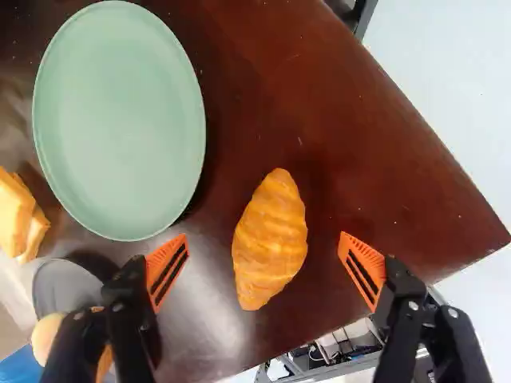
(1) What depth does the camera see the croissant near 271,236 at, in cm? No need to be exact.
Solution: 15 cm
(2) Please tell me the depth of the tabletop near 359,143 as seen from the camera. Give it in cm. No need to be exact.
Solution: 16 cm
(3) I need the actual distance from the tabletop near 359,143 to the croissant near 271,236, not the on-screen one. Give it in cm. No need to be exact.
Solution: 11 cm
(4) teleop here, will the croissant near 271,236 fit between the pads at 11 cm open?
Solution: yes
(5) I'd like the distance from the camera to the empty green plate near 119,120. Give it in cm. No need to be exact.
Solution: 21 cm
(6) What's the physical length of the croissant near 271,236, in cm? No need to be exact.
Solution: 12 cm
